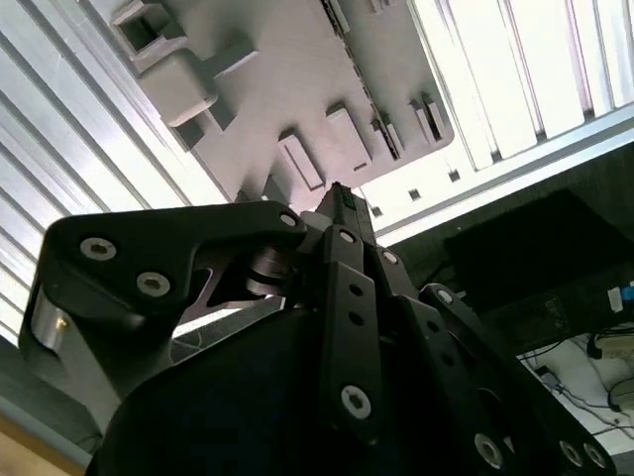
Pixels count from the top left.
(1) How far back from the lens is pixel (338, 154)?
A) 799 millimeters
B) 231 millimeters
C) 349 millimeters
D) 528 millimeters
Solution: C) 349 millimeters
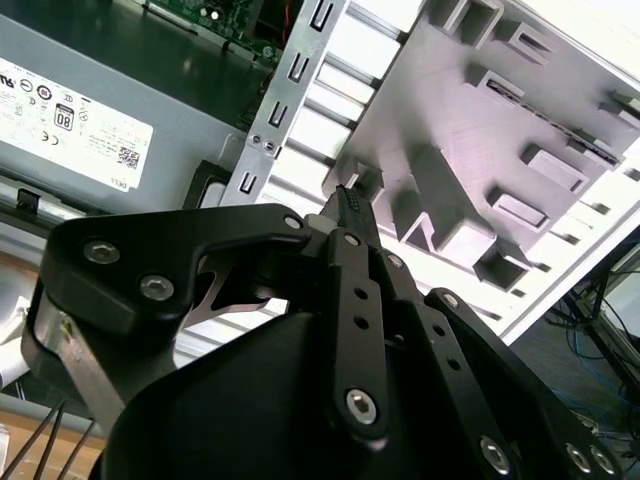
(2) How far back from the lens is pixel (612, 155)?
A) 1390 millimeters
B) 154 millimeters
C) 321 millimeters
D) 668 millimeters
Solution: C) 321 millimeters
